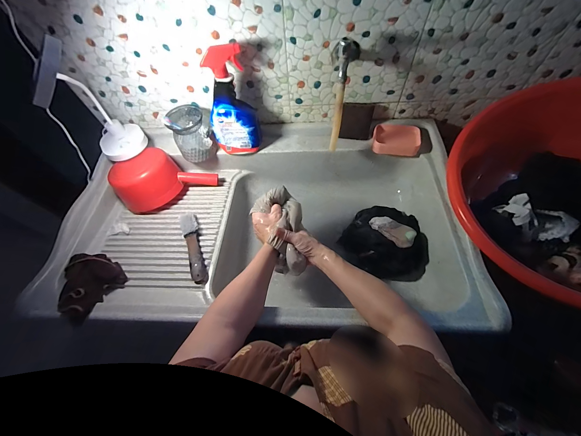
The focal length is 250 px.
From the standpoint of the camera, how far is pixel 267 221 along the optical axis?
1.919ft

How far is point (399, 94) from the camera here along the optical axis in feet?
2.173

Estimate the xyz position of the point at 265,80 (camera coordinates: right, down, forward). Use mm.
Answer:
(-64, -356, 642)

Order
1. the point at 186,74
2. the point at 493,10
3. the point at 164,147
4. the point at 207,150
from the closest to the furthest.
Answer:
the point at 493,10, the point at 186,74, the point at 207,150, the point at 164,147

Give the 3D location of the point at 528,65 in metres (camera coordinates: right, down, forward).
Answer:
(0.563, -0.362, 0.586)

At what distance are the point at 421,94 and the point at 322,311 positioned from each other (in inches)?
24.13

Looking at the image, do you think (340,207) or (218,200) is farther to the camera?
(340,207)

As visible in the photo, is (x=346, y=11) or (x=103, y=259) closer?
(x=346, y=11)

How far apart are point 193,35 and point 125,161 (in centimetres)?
39.0

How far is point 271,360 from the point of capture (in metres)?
0.339

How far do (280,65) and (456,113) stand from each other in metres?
0.510

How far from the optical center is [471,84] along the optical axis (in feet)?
2.068

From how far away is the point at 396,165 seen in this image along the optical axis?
0.759m

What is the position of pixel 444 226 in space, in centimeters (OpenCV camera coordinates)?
(36.8, 2.1, 59.1)

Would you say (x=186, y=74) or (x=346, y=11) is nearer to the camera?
(x=346, y=11)

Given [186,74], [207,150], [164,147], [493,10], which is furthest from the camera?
[164,147]

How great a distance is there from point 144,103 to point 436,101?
0.825 meters

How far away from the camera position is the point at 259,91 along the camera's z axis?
66.7 centimetres

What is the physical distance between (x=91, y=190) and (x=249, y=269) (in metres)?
0.549

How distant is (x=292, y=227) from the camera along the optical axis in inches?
22.59

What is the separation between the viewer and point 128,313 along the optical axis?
528 mm

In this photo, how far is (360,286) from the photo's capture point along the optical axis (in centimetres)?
46.8

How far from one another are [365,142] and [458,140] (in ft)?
0.752
